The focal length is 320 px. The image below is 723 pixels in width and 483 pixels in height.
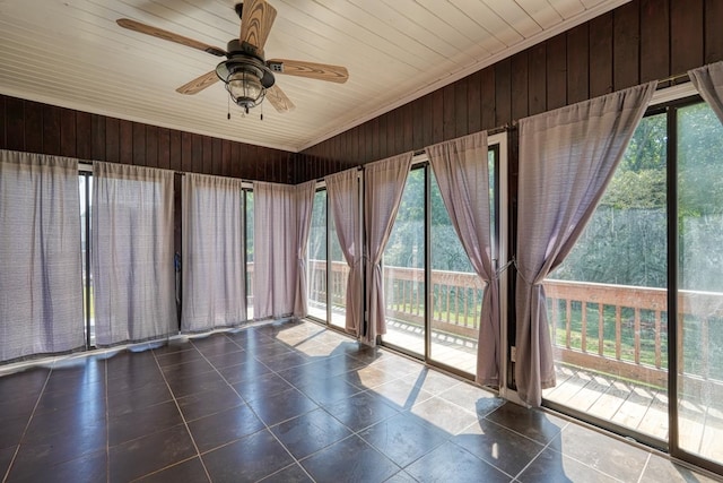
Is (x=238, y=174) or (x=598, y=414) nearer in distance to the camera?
(x=598, y=414)

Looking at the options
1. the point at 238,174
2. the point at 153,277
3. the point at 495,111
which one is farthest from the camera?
the point at 238,174

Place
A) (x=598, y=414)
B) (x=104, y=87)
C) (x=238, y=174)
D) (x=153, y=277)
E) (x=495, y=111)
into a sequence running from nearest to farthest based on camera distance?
(x=598, y=414) < (x=495, y=111) < (x=104, y=87) < (x=153, y=277) < (x=238, y=174)

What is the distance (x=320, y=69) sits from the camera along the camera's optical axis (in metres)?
2.13

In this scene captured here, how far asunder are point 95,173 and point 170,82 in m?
1.53

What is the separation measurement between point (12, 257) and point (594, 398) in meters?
5.45

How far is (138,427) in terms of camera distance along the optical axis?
232cm

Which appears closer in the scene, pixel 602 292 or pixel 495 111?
pixel 602 292

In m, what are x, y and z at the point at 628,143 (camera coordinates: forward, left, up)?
(2.01, -1.66, 0.61)

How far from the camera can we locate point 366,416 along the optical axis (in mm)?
2434

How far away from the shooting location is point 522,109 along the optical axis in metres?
2.55

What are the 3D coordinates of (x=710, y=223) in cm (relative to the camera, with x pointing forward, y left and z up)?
(183, -197, 10)

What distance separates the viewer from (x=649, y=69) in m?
1.98

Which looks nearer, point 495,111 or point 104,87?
point 495,111

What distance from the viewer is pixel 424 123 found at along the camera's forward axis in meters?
3.30

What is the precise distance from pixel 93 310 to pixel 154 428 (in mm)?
2272

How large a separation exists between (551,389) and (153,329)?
441 centimetres

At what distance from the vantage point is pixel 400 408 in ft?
8.33

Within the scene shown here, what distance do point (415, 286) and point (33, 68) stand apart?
4.17m

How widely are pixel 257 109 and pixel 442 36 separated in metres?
2.29

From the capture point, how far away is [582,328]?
243 centimetres

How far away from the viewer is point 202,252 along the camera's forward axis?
447cm

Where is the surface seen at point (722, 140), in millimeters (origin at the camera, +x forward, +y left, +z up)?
(1798, -2001, 557)
